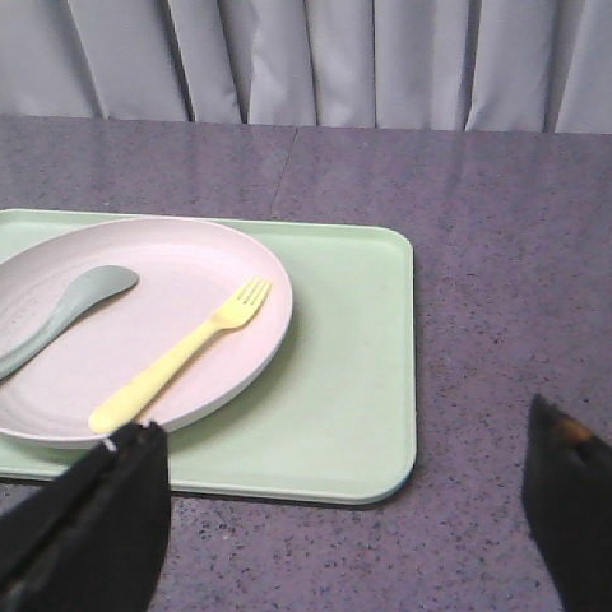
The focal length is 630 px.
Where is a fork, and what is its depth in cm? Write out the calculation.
Location: (239, 309)
Edge pixels: (94, 430), (269, 282)
Span in the image = √((269 − 94)² + (430 − 282)²) = 229 px
Actual span ≈ 15.8 cm
Distance from the camera = focal length × actual span ÷ span in the image = 630 × 15.8 ÷ 229 = 43.5 cm
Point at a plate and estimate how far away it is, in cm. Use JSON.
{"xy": [190, 262], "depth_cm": 49.8}
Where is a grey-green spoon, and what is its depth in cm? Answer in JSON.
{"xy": [94, 286], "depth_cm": 45.9}
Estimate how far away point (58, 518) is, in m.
0.081
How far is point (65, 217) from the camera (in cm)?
55.7
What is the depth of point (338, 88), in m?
0.716
